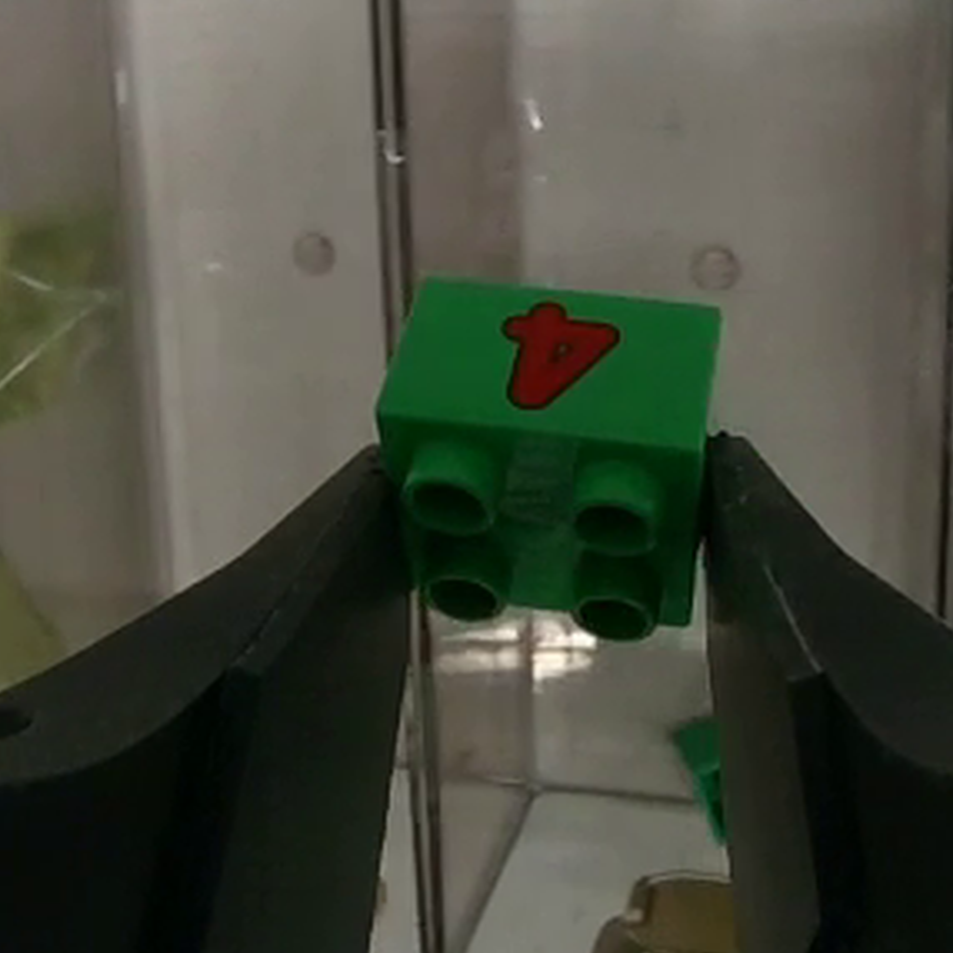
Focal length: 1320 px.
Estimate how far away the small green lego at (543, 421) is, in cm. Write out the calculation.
Real span ≈ 3.5 cm
Edge pixels: (524, 603), (557, 291)
Span in pixels = sqrt((557 - 524)^2 + (603 - 291)^2) = 314 px
Distance from the camera = focal length * real span / span in pixels = 1320 * 3.5 / 314 = 14.7 cm
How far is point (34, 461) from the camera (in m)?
0.235
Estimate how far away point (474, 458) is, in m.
0.136
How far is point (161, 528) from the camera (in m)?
0.276
